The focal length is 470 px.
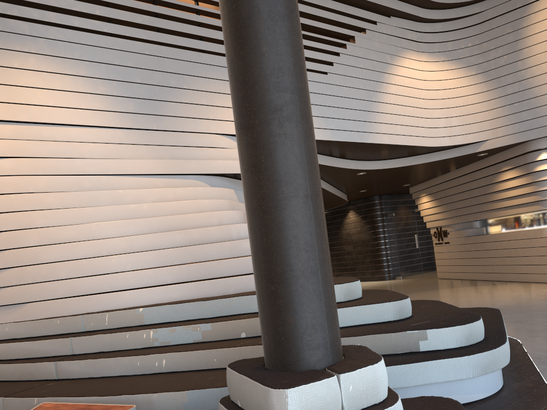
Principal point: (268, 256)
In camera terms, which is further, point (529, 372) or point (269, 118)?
point (529, 372)

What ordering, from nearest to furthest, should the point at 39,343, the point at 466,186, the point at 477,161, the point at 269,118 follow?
the point at 269,118, the point at 39,343, the point at 477,161, the point at 466,186

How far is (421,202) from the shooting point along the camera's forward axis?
43.8 feet

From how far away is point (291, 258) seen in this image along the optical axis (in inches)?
82.0

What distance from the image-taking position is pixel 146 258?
15.5 ft

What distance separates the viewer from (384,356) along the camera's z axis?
11.7 ft

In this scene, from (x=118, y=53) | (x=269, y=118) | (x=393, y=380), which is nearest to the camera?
(x=269, y=118)

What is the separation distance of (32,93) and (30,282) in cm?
193

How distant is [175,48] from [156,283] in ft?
9.96

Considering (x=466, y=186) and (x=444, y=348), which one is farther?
(x=466, y=186)

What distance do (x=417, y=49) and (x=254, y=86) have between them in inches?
311

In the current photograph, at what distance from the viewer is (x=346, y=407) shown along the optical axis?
1952mm

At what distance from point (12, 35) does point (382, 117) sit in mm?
5601

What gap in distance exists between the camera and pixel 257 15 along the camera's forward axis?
2.09 metres

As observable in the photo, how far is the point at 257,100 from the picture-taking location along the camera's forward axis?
210cm

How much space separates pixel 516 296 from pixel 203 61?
6411mm

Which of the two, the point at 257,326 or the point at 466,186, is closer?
the point at 257,326

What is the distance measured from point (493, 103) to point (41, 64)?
7.65m

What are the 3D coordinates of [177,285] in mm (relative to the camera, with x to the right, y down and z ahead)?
(-879, 285, 4552)

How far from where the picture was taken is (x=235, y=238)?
16.5 ft

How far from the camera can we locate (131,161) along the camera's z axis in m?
5.31

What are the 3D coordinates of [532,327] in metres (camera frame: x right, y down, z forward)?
(3.12, 0.84, 5.56)

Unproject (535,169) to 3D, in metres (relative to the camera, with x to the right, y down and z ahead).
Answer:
(4.99, -1.61, 8.79)
